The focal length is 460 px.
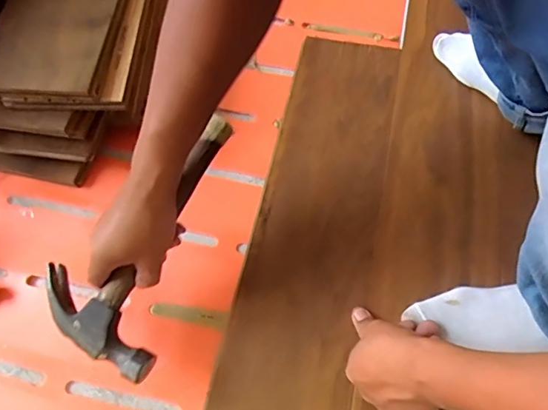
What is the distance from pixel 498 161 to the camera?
607 mm

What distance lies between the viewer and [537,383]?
301 mm

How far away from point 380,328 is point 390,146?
0.879 ft

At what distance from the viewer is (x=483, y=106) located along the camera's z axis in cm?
65.0

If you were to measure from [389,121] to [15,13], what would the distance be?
0.500 meters

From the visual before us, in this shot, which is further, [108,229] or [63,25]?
[63,25]

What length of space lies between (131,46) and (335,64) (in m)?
0.286

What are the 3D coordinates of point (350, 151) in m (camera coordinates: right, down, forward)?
(0.103, -0.073, 0.618)

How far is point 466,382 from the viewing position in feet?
1.136

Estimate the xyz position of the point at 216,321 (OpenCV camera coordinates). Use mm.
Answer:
(-67, 138, 546)

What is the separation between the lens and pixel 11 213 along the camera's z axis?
0.625 metres

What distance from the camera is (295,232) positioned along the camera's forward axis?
0.572 metres

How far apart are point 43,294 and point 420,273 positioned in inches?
18.23

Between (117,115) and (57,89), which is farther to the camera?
(117,115)

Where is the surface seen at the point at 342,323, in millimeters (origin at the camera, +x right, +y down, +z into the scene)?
(80, 137, 528)

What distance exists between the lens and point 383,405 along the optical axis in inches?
17.77

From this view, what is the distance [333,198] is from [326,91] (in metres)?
0.171

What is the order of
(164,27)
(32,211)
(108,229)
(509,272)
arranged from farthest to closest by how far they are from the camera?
(32,211)
(509,272)
(108,229)
(164,27)

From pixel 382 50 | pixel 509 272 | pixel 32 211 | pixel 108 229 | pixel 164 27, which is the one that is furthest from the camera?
pixel 382 50

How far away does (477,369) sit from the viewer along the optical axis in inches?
13.52

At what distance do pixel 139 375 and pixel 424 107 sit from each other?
0.501 m

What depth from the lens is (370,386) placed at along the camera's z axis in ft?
1.476

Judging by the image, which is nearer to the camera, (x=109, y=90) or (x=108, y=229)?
(x=108, y=229)
